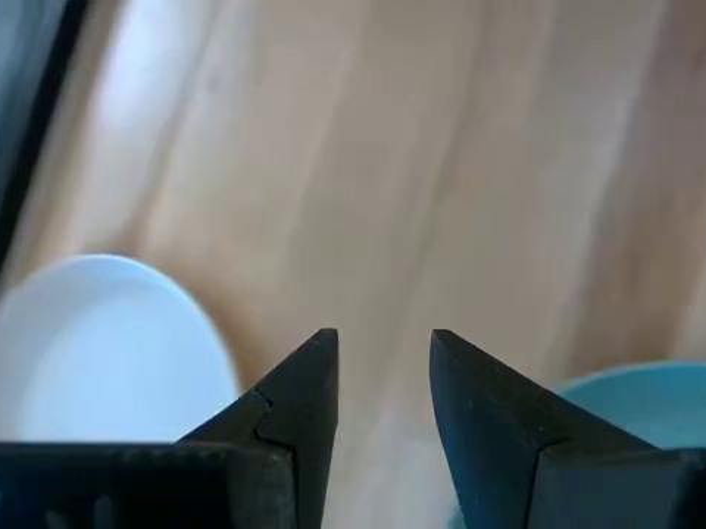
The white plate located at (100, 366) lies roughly 23.0 cm from the fingertips.
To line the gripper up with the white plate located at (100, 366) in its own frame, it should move 15.4 cm left and 9.2 cm down.
